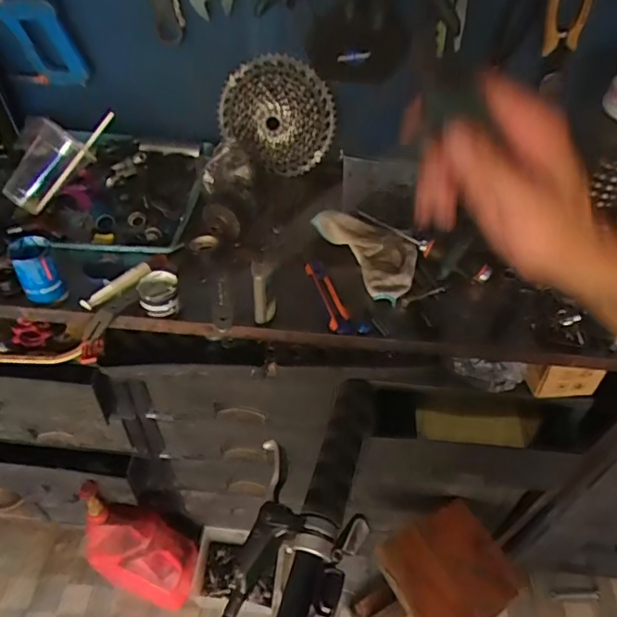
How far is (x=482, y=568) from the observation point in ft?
3.40

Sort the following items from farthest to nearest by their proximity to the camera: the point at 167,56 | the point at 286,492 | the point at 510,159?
the point at 286,492
the point at 167,56
the point at 510,159

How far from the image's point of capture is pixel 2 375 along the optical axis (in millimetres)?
819

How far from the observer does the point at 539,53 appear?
2.718ft

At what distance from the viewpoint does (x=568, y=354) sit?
73.1 cm

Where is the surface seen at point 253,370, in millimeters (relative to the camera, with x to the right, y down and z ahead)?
(-81, 90, 802)

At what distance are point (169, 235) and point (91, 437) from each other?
0.45m

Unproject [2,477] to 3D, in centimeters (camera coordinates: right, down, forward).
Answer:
(-62.0, 34.2, 110.9)

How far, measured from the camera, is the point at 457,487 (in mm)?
1083

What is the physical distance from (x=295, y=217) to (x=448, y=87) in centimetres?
33.0

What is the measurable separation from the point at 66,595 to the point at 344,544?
3.834 feet

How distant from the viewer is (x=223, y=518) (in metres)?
1.29

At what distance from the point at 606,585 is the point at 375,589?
59.3cm

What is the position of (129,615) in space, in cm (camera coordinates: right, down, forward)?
(-42.2, 72.3, 128.9)

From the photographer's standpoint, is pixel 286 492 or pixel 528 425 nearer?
pixel 528 425

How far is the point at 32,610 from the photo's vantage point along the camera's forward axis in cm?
130.5

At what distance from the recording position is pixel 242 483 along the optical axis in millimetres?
1161

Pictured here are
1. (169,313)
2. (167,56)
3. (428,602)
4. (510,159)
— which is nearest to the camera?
(510,159)

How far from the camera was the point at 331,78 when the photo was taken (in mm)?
838

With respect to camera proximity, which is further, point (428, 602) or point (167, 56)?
point (428, 602)

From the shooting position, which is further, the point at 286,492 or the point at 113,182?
the point at 286,492

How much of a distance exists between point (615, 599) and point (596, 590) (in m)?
0.05

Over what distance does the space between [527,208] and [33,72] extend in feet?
2.77
